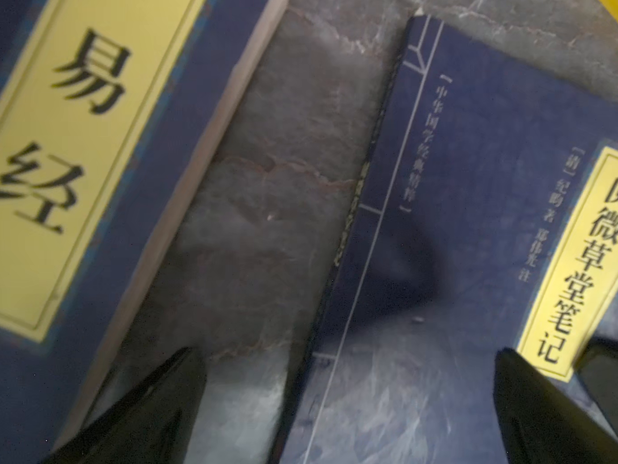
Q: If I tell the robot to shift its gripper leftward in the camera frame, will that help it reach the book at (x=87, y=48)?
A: yes
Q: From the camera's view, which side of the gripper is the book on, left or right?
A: left
